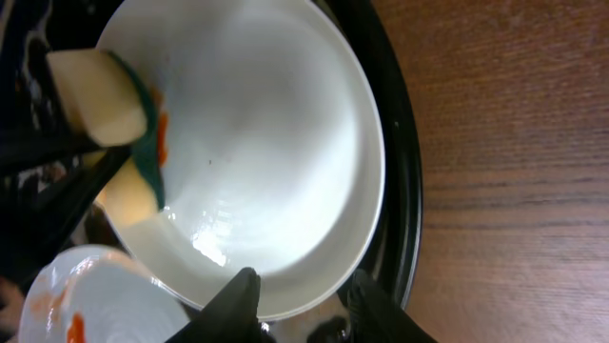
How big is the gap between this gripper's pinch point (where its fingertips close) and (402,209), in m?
0.066

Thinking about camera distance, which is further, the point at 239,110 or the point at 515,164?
the point at 239,110

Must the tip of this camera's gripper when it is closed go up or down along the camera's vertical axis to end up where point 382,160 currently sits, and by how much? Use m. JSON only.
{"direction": "up", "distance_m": 0.039}

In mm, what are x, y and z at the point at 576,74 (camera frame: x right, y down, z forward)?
(107, -37, 119)

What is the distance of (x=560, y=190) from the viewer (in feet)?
0.422

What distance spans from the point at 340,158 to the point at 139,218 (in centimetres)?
13.0

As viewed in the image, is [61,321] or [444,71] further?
[61,321]

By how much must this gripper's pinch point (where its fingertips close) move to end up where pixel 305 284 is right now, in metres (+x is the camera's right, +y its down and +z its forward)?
(0.002, 0.027, 0.073)

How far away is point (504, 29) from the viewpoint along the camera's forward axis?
0.125m

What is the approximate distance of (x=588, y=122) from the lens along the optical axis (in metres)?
0.121

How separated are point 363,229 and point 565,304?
0.095 metres

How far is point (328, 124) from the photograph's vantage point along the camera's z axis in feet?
0.498

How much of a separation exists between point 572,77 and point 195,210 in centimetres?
19.8

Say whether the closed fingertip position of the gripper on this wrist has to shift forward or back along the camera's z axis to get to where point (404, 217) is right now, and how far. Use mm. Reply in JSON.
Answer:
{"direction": "forward", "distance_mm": 44}

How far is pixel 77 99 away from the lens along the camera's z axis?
0.471 ft

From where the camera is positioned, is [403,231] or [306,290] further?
[306,290]

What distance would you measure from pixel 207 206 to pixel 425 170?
127 millimetres

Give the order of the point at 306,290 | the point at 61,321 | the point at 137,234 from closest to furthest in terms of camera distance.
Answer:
the point at 306,290
the point at 137,234
the point at 61,321

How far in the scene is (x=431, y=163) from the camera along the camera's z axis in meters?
0.145

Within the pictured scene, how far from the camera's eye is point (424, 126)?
0.143 meters

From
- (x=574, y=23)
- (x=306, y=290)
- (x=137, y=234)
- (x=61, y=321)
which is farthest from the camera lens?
(x=61, y=321)

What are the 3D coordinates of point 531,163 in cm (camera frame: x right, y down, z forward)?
(9.8, -0.3, 13.1)

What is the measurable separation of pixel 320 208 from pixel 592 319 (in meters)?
0.129

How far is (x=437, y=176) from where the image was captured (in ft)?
0.478

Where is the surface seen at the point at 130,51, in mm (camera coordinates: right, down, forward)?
(-95, -66, 170)

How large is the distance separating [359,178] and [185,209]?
115 millimetres

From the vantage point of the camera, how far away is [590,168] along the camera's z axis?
0.124 metres
